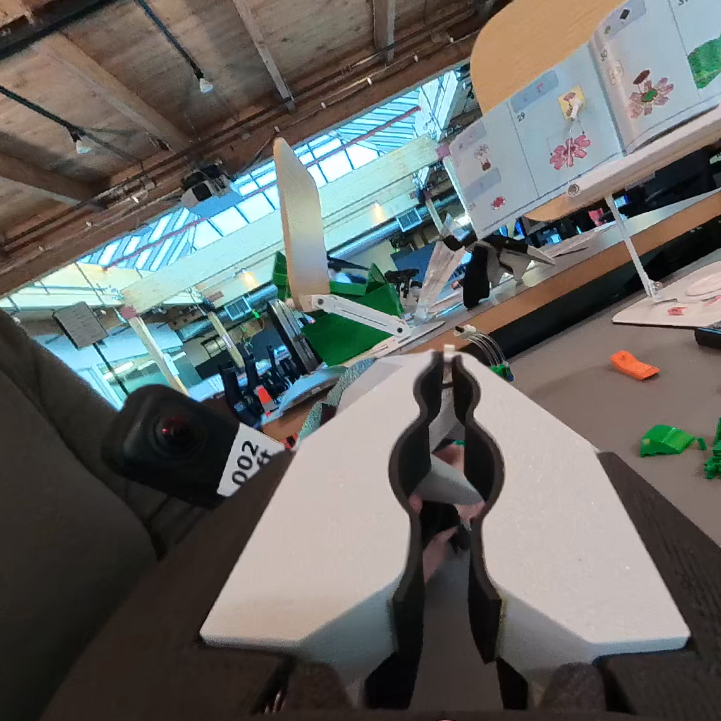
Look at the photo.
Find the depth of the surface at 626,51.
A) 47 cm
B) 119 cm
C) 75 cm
A
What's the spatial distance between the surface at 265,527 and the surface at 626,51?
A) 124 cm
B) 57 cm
B
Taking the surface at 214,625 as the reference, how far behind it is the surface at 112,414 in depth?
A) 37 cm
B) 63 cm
A
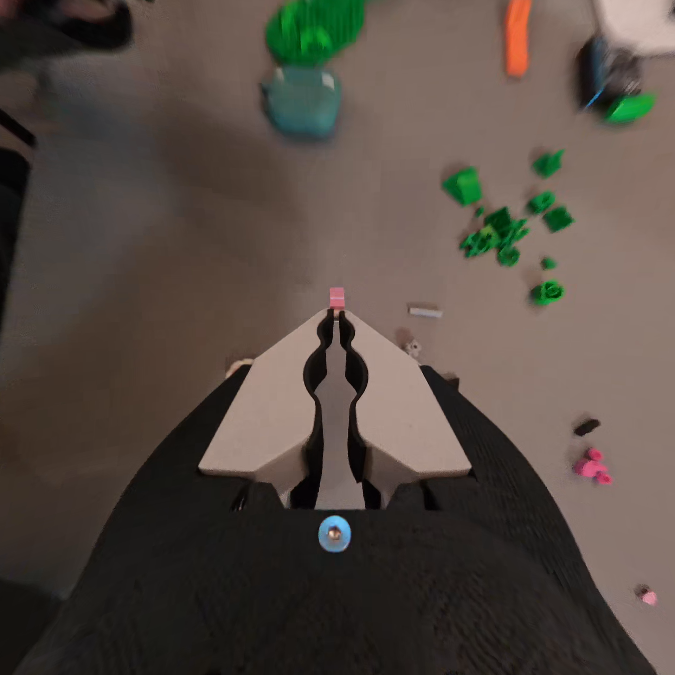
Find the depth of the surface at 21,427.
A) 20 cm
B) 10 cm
A
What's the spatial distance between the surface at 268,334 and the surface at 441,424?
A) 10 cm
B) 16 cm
B
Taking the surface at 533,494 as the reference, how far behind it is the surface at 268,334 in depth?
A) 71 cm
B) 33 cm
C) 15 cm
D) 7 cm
C
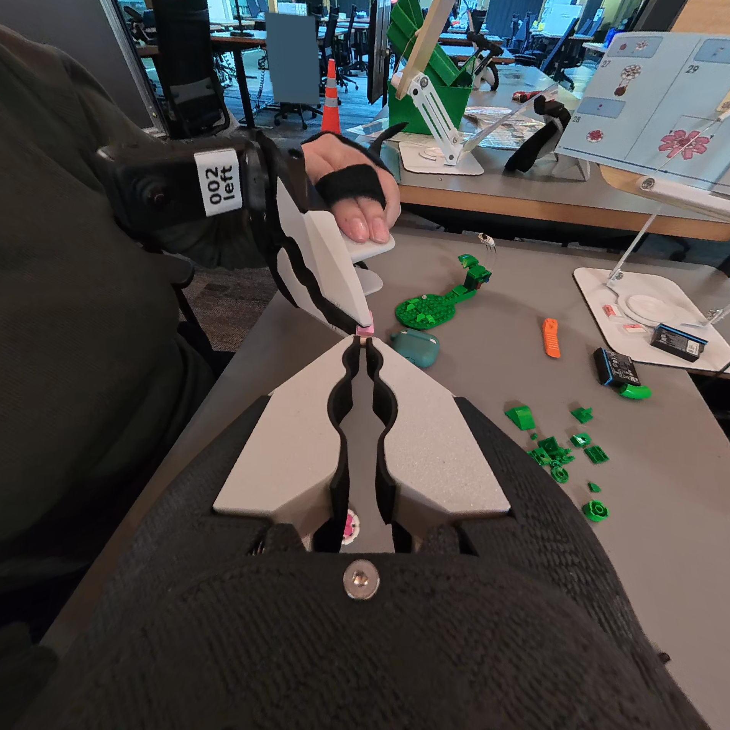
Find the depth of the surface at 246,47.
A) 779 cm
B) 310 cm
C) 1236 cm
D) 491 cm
B
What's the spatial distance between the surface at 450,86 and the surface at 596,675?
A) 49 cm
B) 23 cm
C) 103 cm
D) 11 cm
C
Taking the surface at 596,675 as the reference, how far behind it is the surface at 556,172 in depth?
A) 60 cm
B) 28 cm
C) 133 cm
A
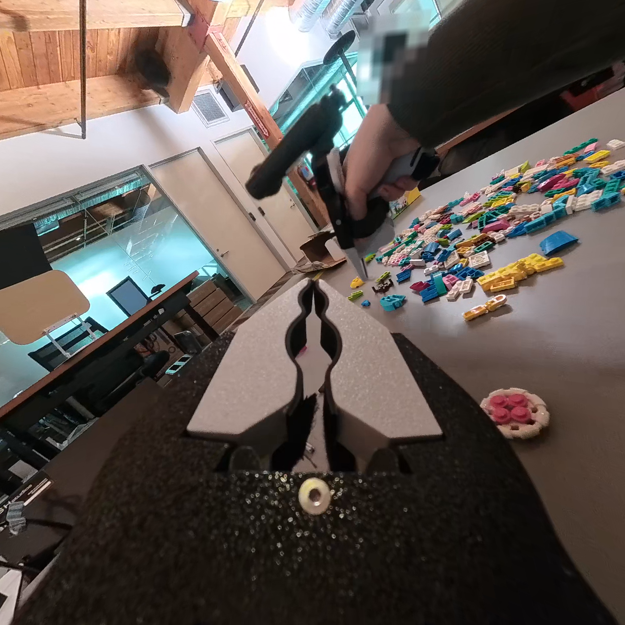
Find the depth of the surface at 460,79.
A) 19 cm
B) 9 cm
A
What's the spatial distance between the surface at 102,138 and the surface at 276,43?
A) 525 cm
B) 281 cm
B
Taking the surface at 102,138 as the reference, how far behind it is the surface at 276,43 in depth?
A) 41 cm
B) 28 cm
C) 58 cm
C
